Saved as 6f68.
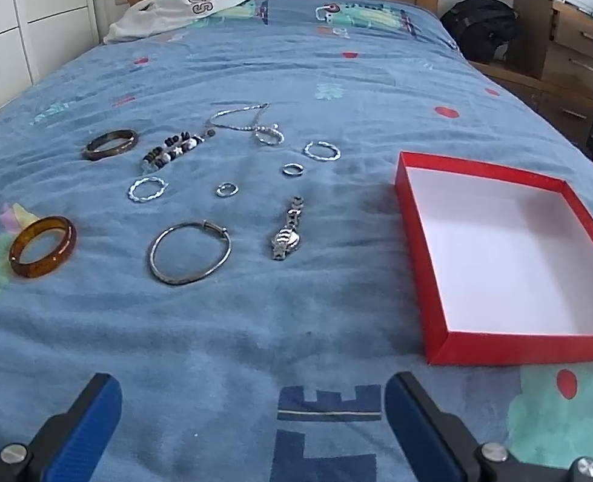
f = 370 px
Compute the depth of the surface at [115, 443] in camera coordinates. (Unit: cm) approx. 18 cm
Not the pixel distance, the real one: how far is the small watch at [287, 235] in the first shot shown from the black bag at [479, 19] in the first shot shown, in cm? approx. 170 cm
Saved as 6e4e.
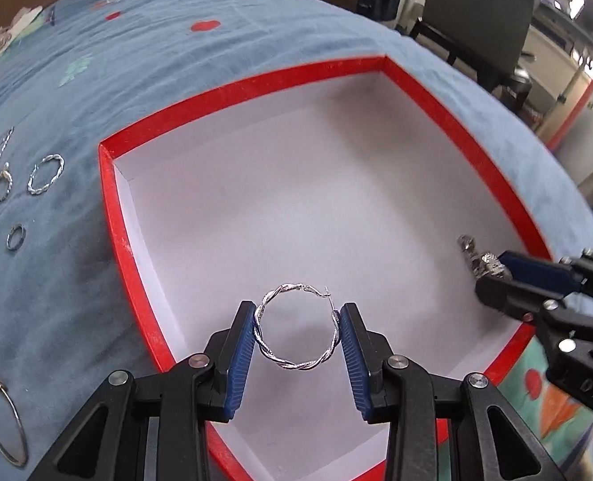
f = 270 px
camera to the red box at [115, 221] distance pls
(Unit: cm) approx. 10 cm
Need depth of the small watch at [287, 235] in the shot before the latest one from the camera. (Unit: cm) approx. 30 cm
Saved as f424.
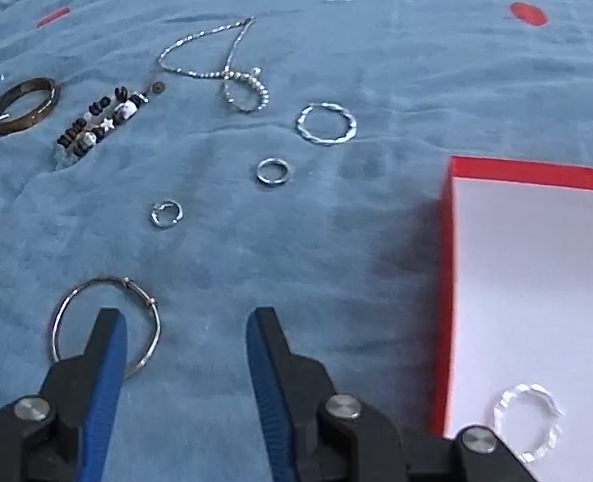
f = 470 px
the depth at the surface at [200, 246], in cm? approx. 27 cm
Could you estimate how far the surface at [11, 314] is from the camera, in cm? approx. 25 cm
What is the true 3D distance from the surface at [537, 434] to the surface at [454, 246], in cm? approx. 11 cm
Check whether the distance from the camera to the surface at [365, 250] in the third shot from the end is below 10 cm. no
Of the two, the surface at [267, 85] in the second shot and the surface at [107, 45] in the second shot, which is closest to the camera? the surface at [267, 85] in the second shot
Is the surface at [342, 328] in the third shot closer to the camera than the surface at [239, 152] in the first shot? yes
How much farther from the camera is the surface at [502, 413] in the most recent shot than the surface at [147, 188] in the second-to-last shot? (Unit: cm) 6 cm
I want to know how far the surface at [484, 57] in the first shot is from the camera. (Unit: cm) approx. 142 cm
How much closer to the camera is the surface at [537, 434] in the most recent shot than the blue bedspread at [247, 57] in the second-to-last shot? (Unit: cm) 3 cm
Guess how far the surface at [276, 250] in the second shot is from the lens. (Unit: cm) approx. 14 cm
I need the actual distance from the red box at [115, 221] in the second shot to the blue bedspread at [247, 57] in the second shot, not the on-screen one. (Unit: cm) approx. 22 cm
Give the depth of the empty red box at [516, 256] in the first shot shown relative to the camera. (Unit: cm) approx. 30 cm
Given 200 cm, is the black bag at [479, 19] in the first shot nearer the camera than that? yes
